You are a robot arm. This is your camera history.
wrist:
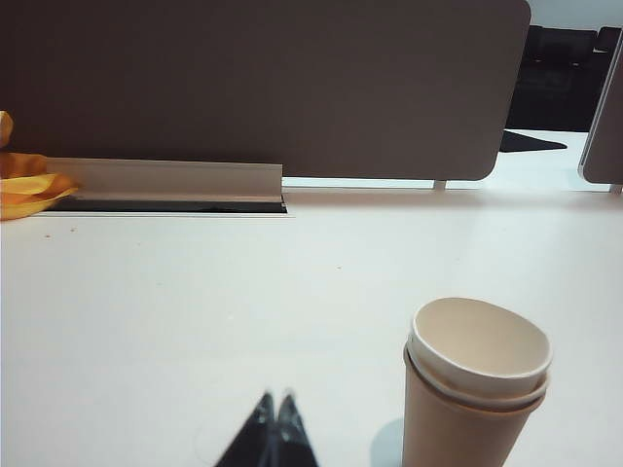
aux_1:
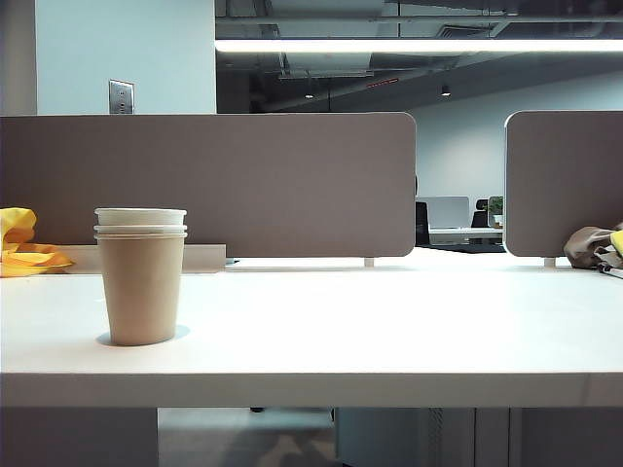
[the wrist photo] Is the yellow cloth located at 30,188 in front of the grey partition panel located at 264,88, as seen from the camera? yes
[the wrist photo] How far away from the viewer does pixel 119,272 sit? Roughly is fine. The z-distance from the camera to pixel 119,272 is 492 mm.
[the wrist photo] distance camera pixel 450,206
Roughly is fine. Looking through the camera, pixel 450,206 is about 780 mm away.
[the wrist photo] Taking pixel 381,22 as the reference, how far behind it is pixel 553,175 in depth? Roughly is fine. The depth of pixel 553,175 exceeds that of pixel 381,22 by 317 mm.
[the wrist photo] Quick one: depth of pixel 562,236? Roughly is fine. Pixel 562,236 appears at a camera distance of 683 mm.
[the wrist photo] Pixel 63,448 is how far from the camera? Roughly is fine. In camera coordinates, pixel 63,448 has a depth of 284 mm.
